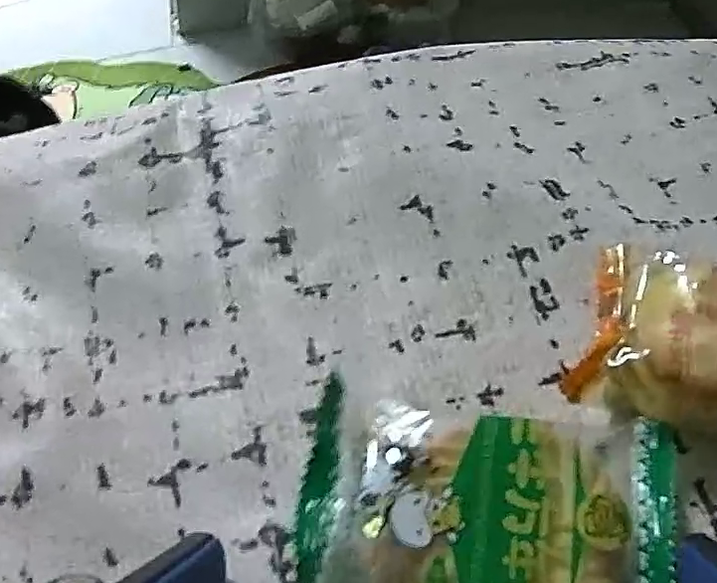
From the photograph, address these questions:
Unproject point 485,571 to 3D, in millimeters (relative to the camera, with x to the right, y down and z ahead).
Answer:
(24, 53, 132)

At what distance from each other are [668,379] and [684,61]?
16.7cm

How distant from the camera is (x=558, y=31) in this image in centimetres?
116.2

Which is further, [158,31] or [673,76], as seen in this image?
[158,31]

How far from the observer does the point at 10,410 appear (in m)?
0.18

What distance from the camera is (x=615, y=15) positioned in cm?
120.9

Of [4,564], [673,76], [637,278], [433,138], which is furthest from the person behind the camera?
[673,76]

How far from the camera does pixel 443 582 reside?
0.13 m

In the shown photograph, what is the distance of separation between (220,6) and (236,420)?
1.10 metres

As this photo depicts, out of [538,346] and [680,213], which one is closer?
[538,346]

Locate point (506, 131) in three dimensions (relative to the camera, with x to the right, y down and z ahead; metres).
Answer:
(0.049, -0.055, 0.244)

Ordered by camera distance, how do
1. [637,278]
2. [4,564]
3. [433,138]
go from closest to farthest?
[4,564]
[637,278]
[433,138]

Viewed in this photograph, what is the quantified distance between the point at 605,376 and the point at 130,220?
14.4cm

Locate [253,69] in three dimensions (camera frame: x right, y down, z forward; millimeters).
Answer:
(-163, -336, 1080)

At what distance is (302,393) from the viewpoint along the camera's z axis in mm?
182

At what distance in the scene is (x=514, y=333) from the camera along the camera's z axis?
19.1cm

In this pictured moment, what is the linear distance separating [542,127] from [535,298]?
78 mm

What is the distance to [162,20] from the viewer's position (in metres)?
1.19

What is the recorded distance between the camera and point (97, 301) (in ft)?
0.66

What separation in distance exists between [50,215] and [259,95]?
8.2 centimetres

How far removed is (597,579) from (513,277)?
0.307 ft

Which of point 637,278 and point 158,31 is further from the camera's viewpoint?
point 158,31

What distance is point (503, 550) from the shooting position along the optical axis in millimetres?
135
